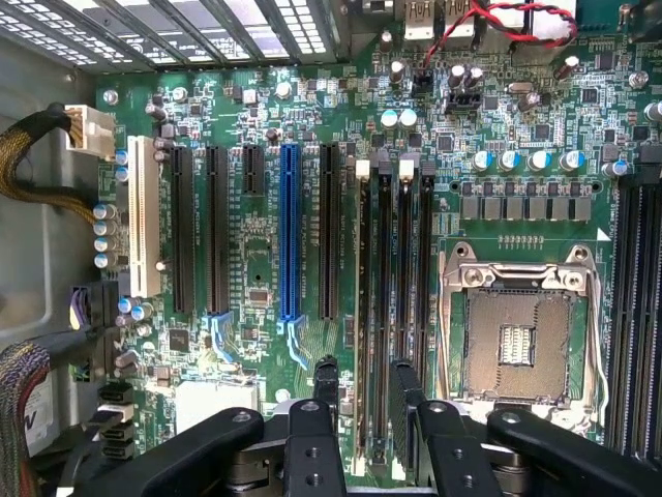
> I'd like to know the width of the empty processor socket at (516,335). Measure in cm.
4.8
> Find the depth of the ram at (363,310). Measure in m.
0.210
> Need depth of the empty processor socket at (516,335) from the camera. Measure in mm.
201
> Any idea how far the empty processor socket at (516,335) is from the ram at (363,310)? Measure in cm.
7.7
